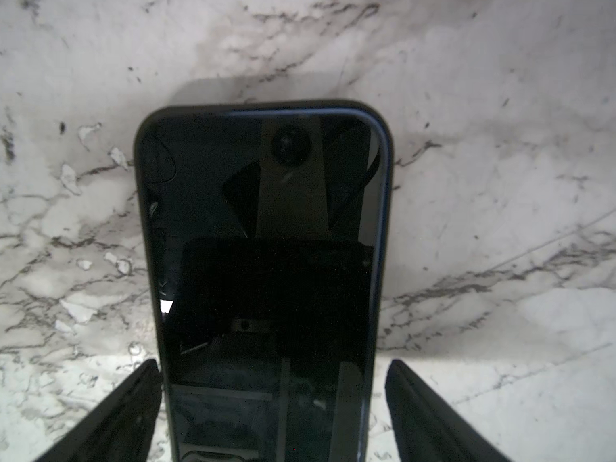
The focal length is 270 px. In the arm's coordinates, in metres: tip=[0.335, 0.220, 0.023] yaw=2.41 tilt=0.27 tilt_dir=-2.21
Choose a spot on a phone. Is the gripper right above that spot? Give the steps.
Phone: at (266, 183)
Spot straight below the gripper: (272, 377)
Error right in the picture ≈ -0.002 m
Error up in the picture ≈ 0.063 m
Picture right, in the arm's axes = (cos(yaw), sin(yaw)) = (cos(2.41), sin(2.41)) = (-0.744, 0.668)
Picture up, in the arm's axes = (-sin(yaw), cos(yaw)) = (-0.668, -0.744)
Move = error right * picture right + error up * picture up = -0.002 * (-0.744, 0.668) + 0.063 * (-0.668, -0.744) = (-0.041, -0.048) m
Goal = tip + move = (0.335, 0.220) + (-0.041, -0.048) = (0.294, 0.172) m
Length of the move = sqrt((-0.041)^2 + (-0.048)^2) = 0.063 m
Lined up (within 0.02 m)? 0.063 >= 0.02, so no
